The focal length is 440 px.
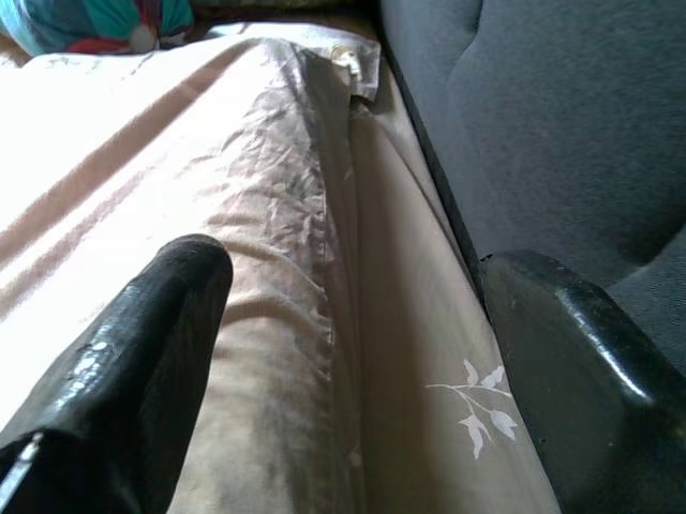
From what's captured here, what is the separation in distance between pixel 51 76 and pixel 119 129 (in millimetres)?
194

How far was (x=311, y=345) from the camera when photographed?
0.841ft

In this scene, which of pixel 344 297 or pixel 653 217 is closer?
pixel 653 217

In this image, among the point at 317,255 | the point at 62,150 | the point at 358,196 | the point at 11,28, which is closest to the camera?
the point at 317,255

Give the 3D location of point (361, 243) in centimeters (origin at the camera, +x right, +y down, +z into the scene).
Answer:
(2.0, -1.0, 44.7)

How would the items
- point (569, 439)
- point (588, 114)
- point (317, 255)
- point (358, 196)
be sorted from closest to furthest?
point (569, 439) → point (588, 114) → point (317, 255) → point (358, 196)

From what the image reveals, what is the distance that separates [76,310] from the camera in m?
0.267

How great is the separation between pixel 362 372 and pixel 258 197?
166 mm

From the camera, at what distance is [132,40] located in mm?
585

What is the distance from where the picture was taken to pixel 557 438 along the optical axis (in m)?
0.073

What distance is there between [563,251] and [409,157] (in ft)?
1.081

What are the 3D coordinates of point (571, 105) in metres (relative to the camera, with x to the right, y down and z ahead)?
(0.124, -0.080, 0.230)

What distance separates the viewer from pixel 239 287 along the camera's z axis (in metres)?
0.262

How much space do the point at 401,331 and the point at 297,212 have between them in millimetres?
148

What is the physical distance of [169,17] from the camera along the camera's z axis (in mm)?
619

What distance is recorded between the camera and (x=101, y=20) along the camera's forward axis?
55.4cm

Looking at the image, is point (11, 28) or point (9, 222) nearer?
point (9, 222)

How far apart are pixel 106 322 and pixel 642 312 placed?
0.221m

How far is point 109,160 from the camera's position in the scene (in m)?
0.375

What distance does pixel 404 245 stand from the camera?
453 mm

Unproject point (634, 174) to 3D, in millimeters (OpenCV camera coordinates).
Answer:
(133, -36, 194)

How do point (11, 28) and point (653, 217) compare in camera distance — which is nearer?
point (653, 217)

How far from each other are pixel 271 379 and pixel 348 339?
0.275 feet
